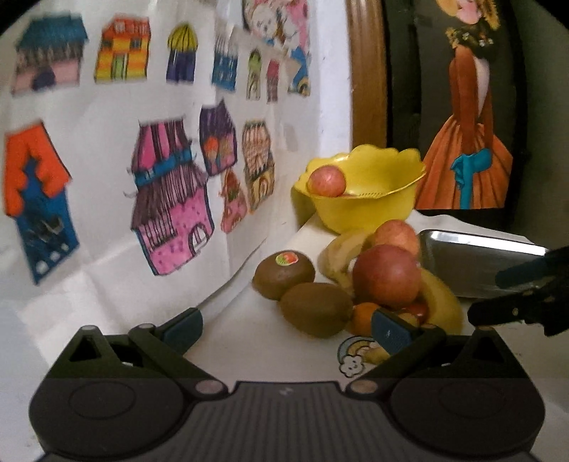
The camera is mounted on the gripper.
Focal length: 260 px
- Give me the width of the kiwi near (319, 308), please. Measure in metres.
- 0.060 metres
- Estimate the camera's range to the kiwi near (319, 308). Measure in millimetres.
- 214 millimetres
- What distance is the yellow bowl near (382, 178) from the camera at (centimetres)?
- 47.6 centimetres
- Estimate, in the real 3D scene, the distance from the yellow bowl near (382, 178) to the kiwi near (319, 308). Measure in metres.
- 0.357 metres
